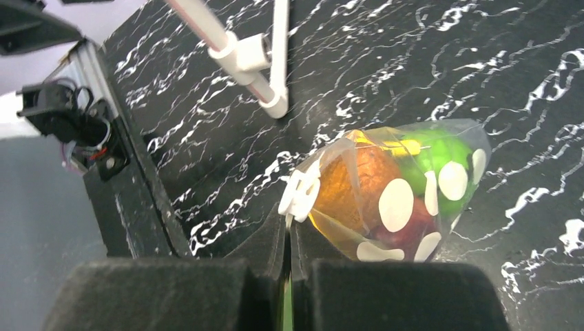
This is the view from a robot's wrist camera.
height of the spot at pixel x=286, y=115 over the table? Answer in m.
It's 0.000 meters up.
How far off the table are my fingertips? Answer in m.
The drop is 0.263 meters.
